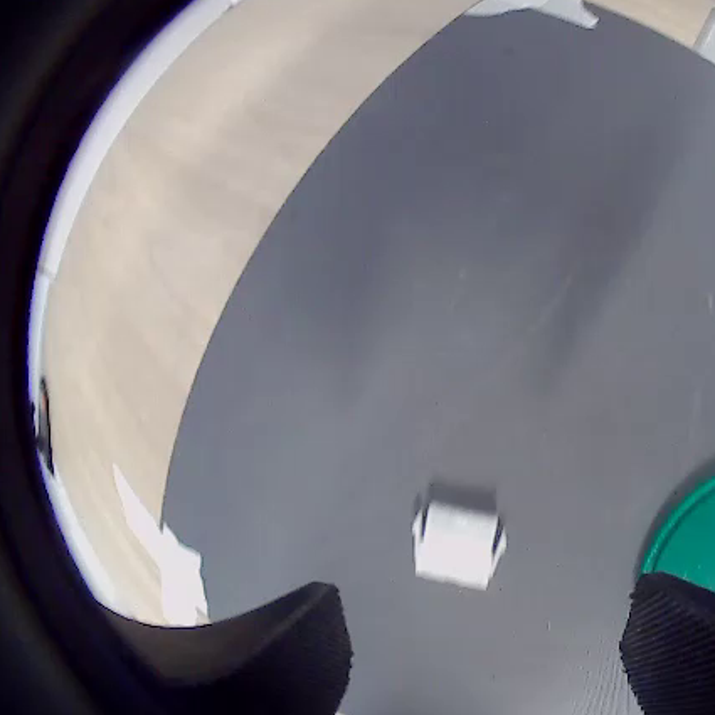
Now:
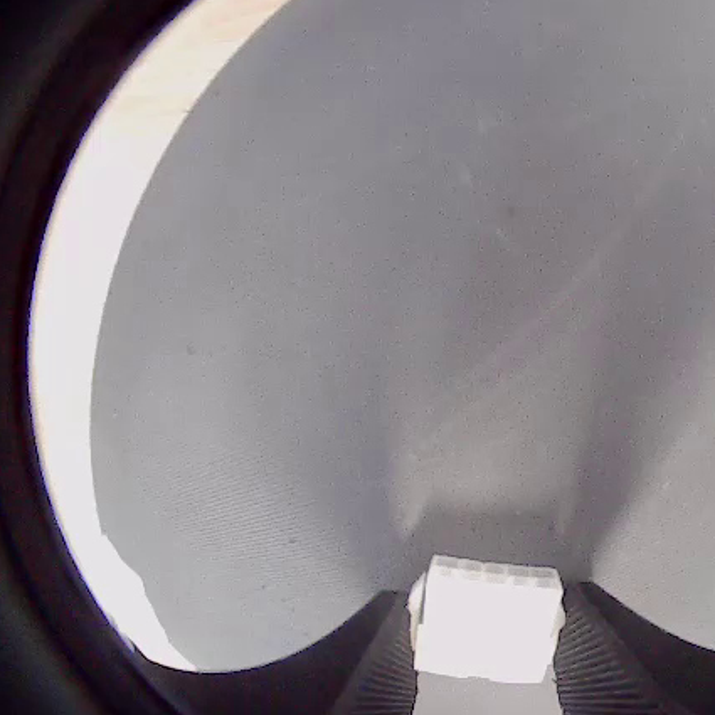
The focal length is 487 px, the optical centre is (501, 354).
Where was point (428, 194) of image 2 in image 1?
[431, 313]
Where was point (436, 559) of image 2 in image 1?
[433, 503]
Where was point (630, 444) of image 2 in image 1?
[534, 443]
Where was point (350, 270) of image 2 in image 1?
[392, 351]
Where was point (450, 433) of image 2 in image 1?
[441, 434]
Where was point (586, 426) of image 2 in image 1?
[510, 432]
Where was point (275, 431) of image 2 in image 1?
[347, 434]
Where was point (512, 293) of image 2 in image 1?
[472, 365]
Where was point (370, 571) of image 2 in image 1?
[395, 513]
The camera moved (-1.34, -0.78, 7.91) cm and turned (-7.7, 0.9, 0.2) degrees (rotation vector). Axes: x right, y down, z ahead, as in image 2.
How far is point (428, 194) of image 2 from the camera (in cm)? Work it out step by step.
Same point in image 1: (431, 313)
Lens distortion: too large to triangulate
Estimated depth ≈ 7.5 cm
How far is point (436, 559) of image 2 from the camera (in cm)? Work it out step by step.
Same point in image 1: (433, 503)
Lens distortion: too large to triangulate
Estimated depth ≈ 7.7 cm
